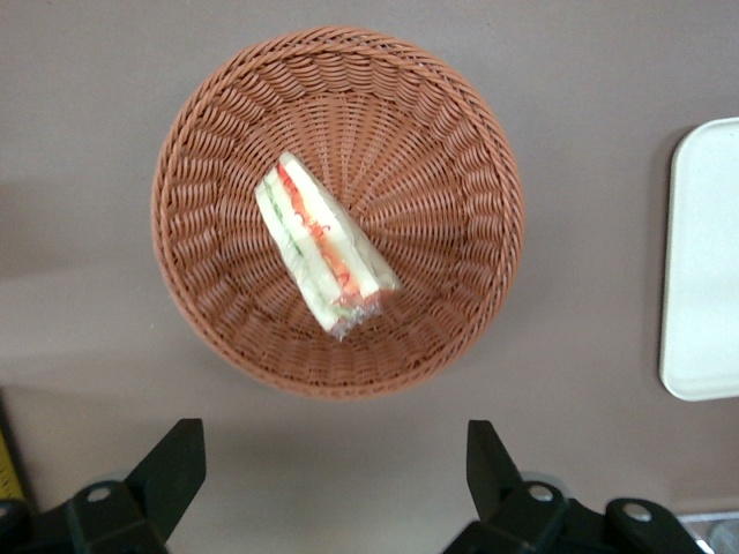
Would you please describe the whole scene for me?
A round, reddish-brown woven basket sits on a grey surface with a wrapped sandwich inside it. Part of a pale, rounded-corner tray or lid is visible at the right edge. Two black gripper fingers reach in from the bottom, and a bit of something yellow and black shows at the lower left.
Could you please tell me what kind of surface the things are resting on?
They are resting on a plain, smooth grey surface.
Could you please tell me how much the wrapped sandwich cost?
I'm sorry, but I can't tell the sandwich's price from this photo.
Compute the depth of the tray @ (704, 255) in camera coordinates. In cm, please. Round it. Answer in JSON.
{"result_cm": 41}
